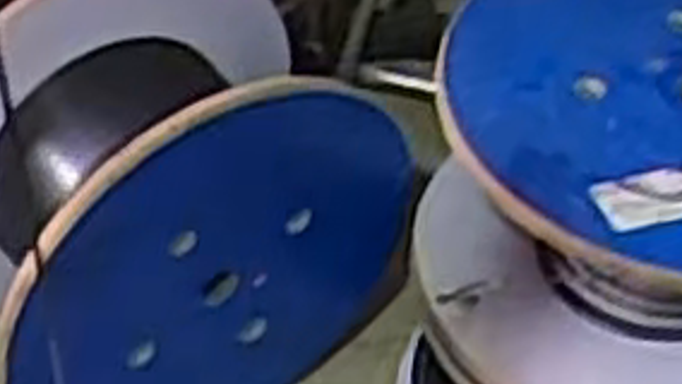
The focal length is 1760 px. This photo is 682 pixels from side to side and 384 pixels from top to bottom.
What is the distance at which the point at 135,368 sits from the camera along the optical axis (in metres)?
1.52

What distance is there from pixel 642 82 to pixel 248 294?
1.274 ft

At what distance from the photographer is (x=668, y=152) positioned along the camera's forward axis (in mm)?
1374

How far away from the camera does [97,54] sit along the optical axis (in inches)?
59.98

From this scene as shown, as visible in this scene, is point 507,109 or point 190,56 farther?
point 190,56

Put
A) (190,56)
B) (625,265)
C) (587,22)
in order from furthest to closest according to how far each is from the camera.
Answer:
(190,56) → (587,22) → (625,265)

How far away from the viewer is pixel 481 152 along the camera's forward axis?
1356mm

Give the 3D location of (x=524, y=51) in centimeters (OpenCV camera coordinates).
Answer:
(14.5, -11.1, 140.2)

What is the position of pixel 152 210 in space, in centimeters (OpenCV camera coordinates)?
(-15.1, 1.4, 140.0)

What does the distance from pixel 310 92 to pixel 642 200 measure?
0.927ft

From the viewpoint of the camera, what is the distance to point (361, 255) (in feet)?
5.44

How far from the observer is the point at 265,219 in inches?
58.57

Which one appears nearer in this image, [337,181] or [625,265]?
[625,265]

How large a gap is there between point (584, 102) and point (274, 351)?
1.361ft

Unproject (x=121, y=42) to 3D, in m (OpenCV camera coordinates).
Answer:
(-0.192, -0.131, 1.536)

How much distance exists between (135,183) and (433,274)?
0.913 ft

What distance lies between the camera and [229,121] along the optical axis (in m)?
1.39

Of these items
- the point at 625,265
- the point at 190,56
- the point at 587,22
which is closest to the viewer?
the point at 625,265

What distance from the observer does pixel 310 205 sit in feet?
5.00

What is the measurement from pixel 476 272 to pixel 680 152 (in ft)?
0.70

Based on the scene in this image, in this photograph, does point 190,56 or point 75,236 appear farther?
point 190,56

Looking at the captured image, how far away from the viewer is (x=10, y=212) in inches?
60.32

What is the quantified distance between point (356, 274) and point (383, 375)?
0.452 feet
